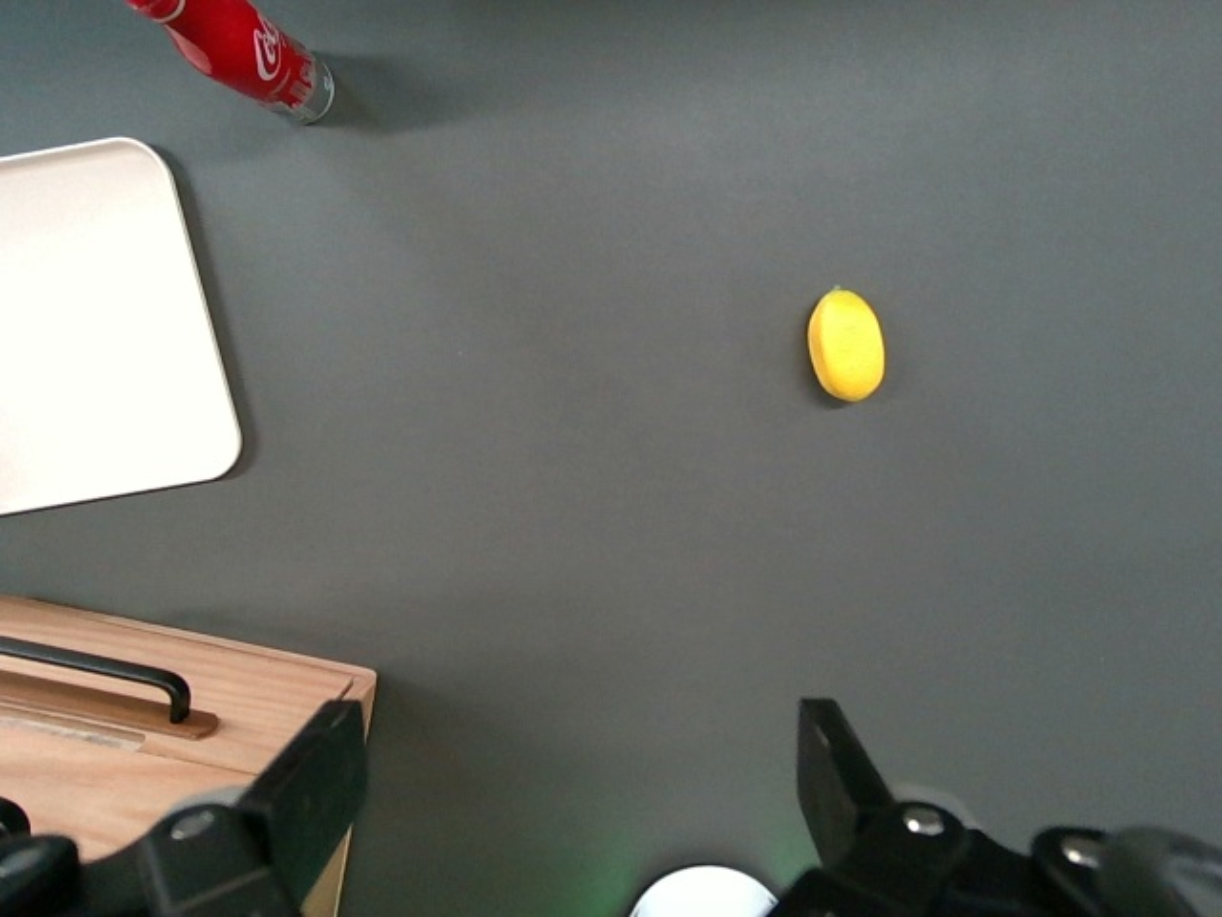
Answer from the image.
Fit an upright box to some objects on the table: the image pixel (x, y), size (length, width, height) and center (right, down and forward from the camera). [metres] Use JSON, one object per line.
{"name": "yellow lemon", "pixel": [844, 337], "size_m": [0.081, 0.050, 0.044], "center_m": [0.174, -0.087, 0.556]}

